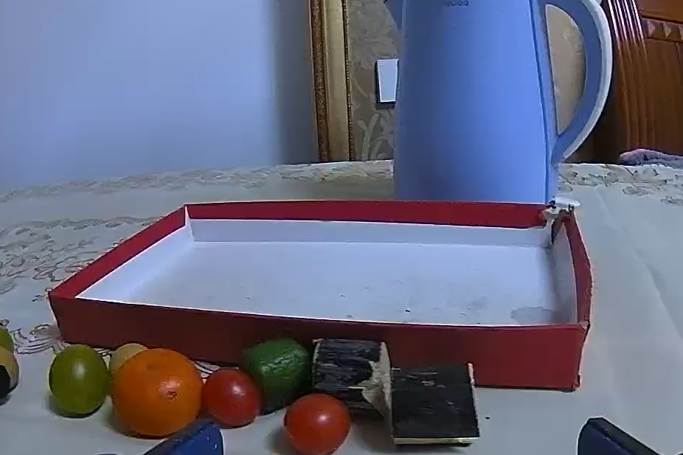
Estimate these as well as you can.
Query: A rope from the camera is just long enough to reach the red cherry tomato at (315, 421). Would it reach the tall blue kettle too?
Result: no
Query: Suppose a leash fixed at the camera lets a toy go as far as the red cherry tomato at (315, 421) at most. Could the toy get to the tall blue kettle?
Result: no
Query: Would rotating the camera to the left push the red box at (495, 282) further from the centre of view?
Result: yes
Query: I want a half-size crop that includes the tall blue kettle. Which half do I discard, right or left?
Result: left
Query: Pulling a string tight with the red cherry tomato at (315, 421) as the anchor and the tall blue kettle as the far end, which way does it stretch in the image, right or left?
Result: right
